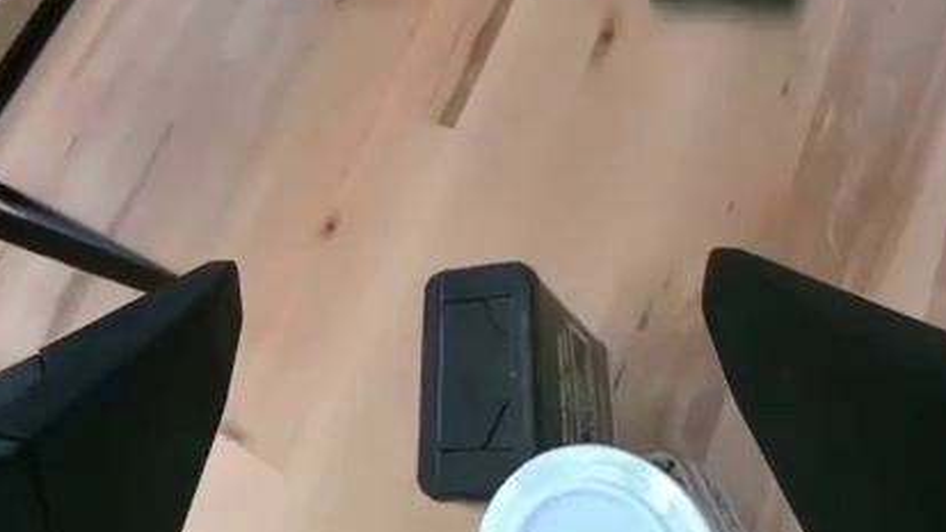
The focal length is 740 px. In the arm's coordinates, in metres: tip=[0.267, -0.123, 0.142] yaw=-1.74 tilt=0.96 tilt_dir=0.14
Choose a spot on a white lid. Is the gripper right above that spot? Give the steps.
White lid: at (588, 508)
Where the gripper would land: (635, 456)
Offset right in the picture ≈ 0.004 m
Offset up in the picture ≈ -0.026 m
Picture right, in the arm's axes = (cos(yaw), sin(yaw)) = (cos(-1.74), sin(-1.74)) = (-0.168, -0.986)
Picture up, in the arm's axes = (-sin(yaw), cos(yaw)) = (0.986, -0.168)
Move = offset right × picture right + offset up × picture up = 0.004 × (-0.168, -0.986) + (-0.026) × (0.986, -0.168) = (-0.026, 0.000) m
Goal = tip + move = (0.267, -0.123) + (-0.026, 0.000) = (0.241, -0.123) m
Length of the move = √((-0.026)² + 0.000²) = 0.026 m
Lined up (within 0.02 m)? 0.026 ≥ 0.02, so no
